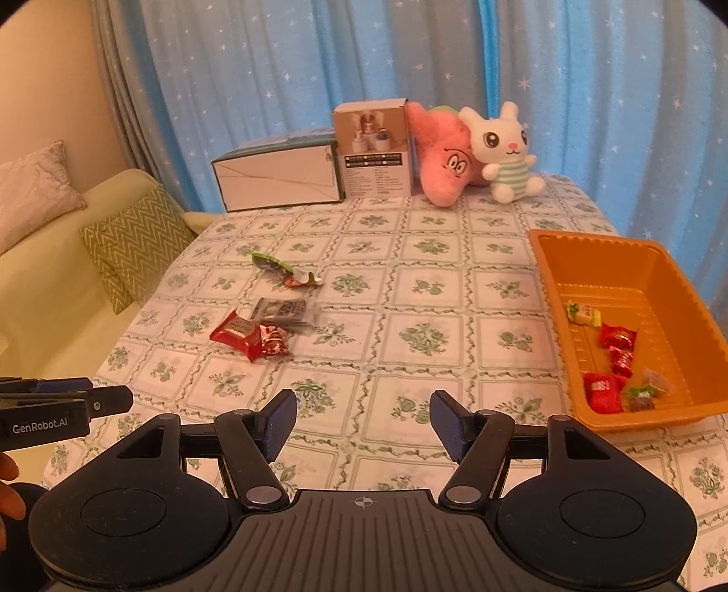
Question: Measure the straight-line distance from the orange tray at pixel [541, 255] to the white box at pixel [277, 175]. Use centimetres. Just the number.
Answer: 51.1

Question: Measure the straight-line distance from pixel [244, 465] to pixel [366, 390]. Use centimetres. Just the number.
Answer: 25.8

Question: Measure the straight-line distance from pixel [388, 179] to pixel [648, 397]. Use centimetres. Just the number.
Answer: 55.5

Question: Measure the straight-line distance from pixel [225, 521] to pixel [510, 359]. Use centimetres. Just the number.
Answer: 32.1

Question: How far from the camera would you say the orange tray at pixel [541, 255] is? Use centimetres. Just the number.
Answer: 33.5

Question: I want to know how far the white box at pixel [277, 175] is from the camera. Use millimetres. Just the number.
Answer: 624

